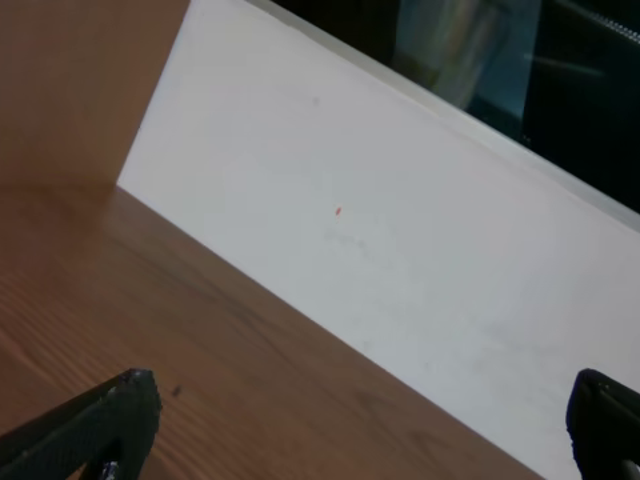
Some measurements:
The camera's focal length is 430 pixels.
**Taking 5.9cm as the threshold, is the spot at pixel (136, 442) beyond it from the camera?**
yep

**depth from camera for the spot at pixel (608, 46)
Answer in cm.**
57.7cm.

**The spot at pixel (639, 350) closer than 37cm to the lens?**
nope

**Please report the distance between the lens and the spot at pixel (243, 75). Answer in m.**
Its depth is about 0.681m.

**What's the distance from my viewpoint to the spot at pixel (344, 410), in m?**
It's about 0.532m away.

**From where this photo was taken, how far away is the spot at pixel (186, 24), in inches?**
27.5in or so.

